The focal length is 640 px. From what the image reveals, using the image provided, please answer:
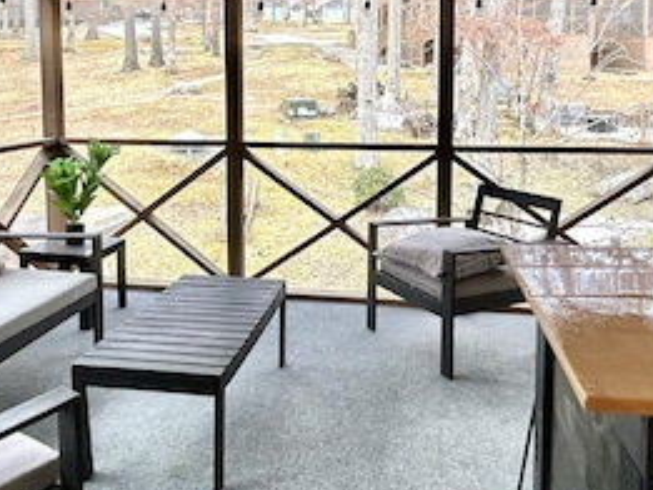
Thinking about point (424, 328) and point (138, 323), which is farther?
point (424, 328)

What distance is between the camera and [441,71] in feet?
13.8

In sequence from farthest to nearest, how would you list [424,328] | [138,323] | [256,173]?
[256,173], [424,328], [138,323]

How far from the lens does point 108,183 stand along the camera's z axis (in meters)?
4.98

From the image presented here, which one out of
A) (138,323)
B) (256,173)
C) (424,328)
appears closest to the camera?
(138,323)

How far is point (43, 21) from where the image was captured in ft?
15.1

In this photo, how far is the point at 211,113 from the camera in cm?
497

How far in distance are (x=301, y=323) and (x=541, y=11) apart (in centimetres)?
281

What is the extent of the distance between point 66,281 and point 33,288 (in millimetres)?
203

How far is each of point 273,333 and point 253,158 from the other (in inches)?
53.7

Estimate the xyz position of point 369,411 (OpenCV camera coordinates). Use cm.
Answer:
(20, 75, 316)

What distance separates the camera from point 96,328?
3744 millimetres

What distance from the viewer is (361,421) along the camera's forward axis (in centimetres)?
307

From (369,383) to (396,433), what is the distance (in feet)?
1.59

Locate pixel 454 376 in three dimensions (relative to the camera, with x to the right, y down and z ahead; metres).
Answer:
(0.67, 0.66, 3.54)

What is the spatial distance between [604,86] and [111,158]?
3612mm

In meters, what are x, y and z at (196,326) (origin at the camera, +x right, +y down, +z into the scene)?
(-0.58, 0.33, 2.94)

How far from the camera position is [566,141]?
4495mm

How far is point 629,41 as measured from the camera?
14.2 ft

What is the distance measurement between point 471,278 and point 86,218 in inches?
126

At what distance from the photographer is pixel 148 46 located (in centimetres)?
495
